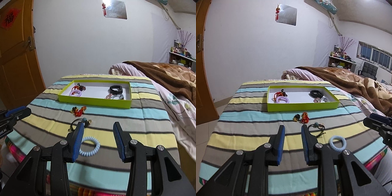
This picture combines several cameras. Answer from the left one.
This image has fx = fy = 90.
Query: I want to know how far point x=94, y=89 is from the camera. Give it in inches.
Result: About 16.7 in.
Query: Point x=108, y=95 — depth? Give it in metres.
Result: About 0.364 m.
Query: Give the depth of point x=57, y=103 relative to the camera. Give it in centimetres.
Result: About 35.8 cm.
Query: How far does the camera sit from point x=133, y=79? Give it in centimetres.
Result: About 49.7 cm.
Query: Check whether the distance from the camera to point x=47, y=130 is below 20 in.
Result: Yes.
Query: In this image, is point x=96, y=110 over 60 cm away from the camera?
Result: No.
